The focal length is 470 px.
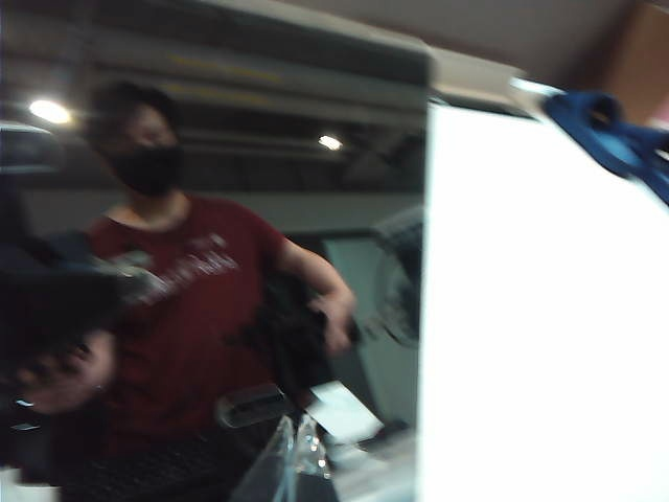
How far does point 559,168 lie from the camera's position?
2.472 ft

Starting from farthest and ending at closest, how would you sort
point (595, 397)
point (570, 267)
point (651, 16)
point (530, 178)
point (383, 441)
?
point (651, 16)
point (530, 178)
point (570, 267)
point (595, 397)
point (383, 441)

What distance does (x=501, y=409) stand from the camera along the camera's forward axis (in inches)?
13.24

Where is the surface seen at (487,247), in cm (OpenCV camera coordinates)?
(15.1, -0.5, 49.7)

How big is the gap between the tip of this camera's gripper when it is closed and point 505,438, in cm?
26.8

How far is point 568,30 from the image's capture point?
0.924m

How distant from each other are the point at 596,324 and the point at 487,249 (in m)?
0.124

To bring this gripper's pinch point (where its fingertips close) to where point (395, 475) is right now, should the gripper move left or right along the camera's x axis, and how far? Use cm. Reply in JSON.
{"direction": "right", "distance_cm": 3.9}

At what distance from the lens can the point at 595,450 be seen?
1.115ft

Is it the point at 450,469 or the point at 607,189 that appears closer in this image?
the point at 450,469

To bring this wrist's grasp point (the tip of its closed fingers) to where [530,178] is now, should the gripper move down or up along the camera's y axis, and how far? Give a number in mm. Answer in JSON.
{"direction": "up", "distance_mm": 144}

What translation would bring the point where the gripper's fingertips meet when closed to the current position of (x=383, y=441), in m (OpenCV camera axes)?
(0.033, 0.074, 0.187)

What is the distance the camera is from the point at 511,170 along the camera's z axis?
676mm

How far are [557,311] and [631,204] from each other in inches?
16.19

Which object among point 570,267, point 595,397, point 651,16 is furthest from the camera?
point 651,16

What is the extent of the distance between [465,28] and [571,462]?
0.745m

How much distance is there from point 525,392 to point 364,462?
0.155 meters

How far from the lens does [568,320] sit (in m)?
0.450

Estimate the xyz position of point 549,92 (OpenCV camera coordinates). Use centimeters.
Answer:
(44.8, -34.7, 103.8)

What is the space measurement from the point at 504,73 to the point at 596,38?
22.6 cm

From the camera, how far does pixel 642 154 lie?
860 millimetres

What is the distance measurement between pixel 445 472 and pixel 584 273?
33.9cm

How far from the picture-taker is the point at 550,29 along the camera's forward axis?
906 mm

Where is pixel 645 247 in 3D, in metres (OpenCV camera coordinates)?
(0.412, -0.007, 0.650)

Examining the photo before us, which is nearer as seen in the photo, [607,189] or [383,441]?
[383,441]

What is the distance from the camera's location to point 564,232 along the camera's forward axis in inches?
23.16

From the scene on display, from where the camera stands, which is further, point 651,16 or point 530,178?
point 651,16
